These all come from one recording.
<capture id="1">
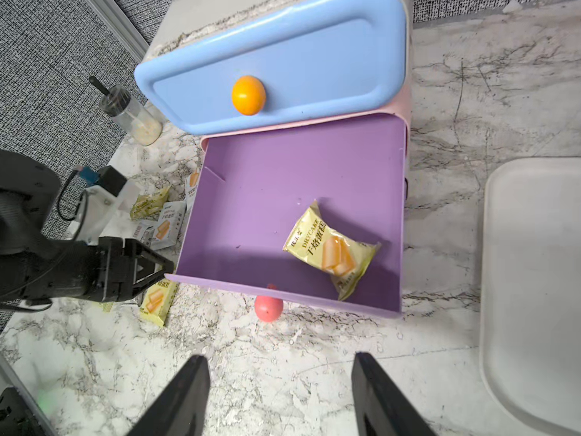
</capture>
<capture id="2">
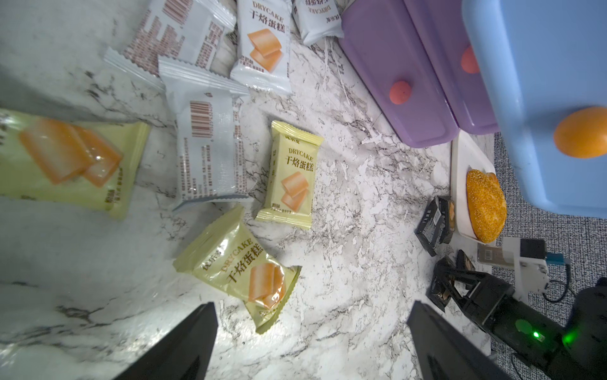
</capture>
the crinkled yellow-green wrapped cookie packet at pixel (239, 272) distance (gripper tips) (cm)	7
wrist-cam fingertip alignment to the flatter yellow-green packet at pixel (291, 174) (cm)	2 left and 2 up
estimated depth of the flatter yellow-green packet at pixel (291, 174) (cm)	18
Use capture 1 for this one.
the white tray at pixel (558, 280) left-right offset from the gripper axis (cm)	24 right
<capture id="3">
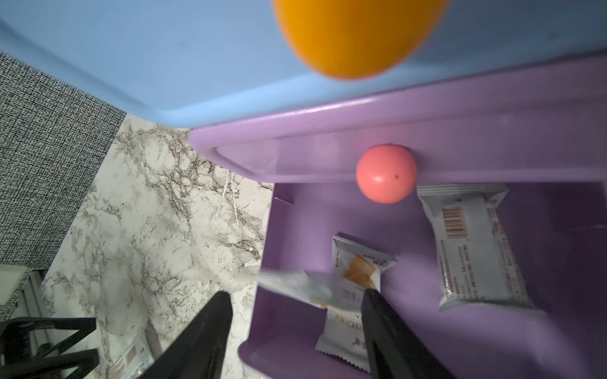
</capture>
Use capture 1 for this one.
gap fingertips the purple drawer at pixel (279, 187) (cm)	19
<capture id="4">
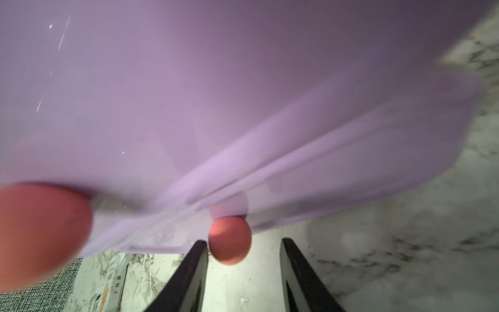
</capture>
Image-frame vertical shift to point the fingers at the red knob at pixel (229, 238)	up
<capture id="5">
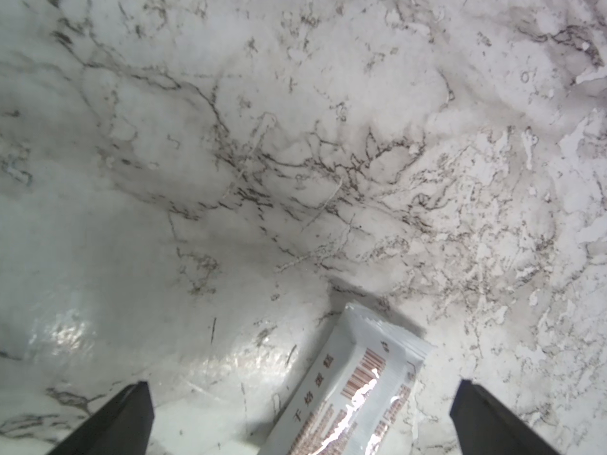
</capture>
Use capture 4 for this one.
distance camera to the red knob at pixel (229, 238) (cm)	9
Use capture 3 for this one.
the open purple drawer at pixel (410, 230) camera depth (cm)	18
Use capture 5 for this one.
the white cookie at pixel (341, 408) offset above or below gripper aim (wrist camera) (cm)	3 down
